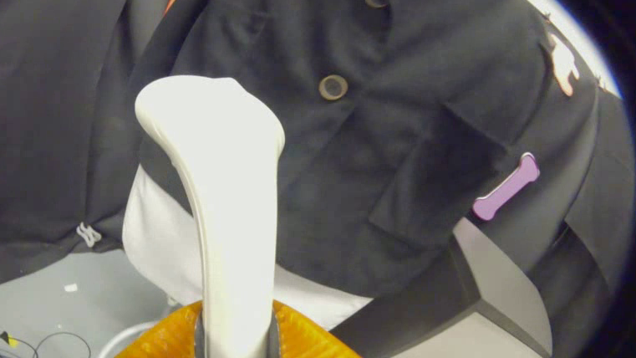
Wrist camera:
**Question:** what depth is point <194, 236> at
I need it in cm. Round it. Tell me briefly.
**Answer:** 25 centimetres from the camera.

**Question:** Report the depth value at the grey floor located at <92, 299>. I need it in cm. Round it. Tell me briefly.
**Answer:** The camera is 68 centimetres from the grey floor located at <92, 299>.

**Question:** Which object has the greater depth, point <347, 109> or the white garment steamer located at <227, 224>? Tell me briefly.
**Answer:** Point <347, 109>, I'd say.

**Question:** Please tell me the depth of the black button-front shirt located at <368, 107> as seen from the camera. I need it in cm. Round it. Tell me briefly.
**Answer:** Its depth is about 22 centimetres.

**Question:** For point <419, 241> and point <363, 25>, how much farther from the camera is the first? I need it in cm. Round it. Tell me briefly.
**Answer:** Around 5 centimetres deeper.

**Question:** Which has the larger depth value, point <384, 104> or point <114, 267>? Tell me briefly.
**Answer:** Point <114, 267>, I'd say.

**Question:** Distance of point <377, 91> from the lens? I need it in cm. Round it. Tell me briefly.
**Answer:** The camera is 21 centimetres from point <377, 91>.

